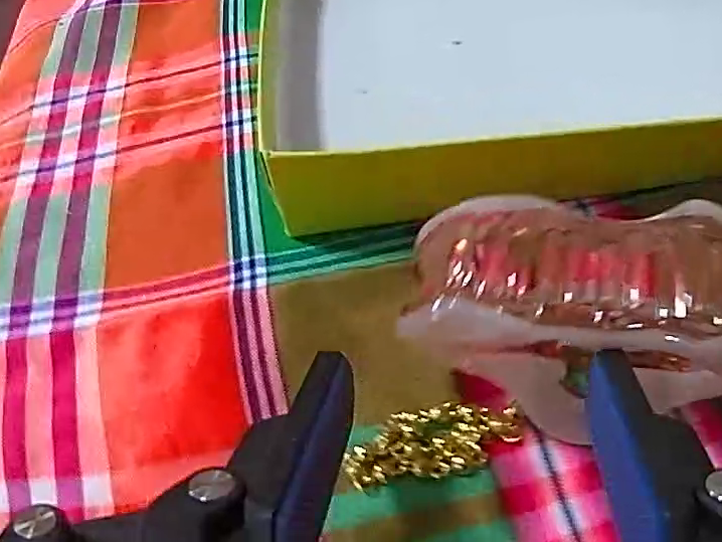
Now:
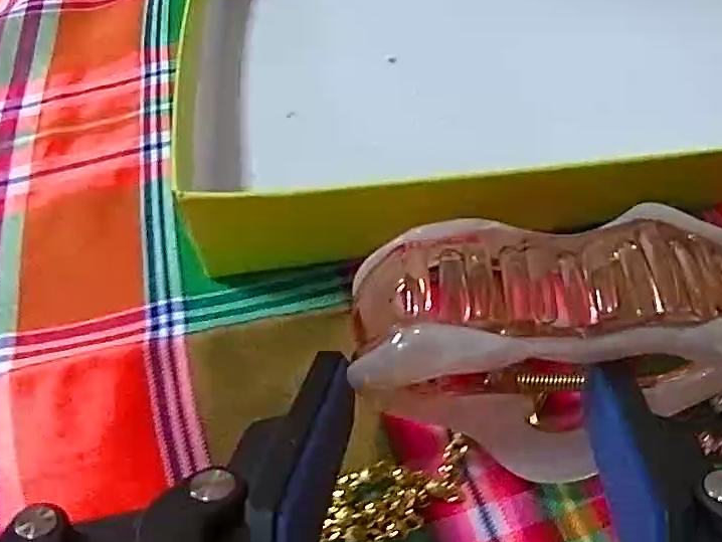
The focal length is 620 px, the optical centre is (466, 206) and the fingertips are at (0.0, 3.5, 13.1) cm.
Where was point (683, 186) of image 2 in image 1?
out of view
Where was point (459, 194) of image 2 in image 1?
[520, 155]
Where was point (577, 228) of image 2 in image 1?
[632, 191]
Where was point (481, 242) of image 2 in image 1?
[528, 223]
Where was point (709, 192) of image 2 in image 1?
out of view
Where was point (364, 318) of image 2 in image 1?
[423, 276]
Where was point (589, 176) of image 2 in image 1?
[646, 136]
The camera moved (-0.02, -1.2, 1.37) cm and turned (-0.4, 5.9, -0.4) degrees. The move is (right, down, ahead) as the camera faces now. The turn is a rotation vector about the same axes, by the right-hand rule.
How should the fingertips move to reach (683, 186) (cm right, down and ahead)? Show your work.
In image 1: out of view, so can't triangulate
Depth by eye ≈ 17.5 cm
Right of the camera ≈ 6.4 cm
Down from the camera ≈ -0.6 cm
From the fingertips = (right, down, depth) - fingertips = (6.4, -0.6, 17.5) - (0.0, 3.5, 13.1) = (6.4, -4.1, 4.4) cm
Is that point where the fingertips would close? no
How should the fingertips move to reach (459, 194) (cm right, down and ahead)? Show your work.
In image 1: (520, 155)
Lens distortion: small
Corrected for the turn = (520, 155) rotated by (0.4, -5.9, 0.4) degrees = (456, 151)
Disparity in y = 151 - 194 = -43 px
Pixels from centre = 151 - 206 = -55 px
Depth = (focal length · move down - pixels from centre · move ahead) / disparity = (620 · (-1.2) - (-55) · 1.37) / (-43) = (-744 - (-75.35)) / (-43) = -668.65 / (-43) = 15.5 cm
Right of the camera = (x - centre x) · depth / focal length = (459 - 466) · 15.5 / 620 = -0.2 cm
Down from the camera = (y - centre y) · depth / focal length = (194 - 206) · 15.5 / 620 = -0.3 cm
From the fingertips = (right, down, depth) - fingertips = (-0.2, -0.3, 15.5) - (0.0, 3.5, 13.1) = (-0.2, -3.8, 2.4) cm
Is that point where the fingertips would close? no
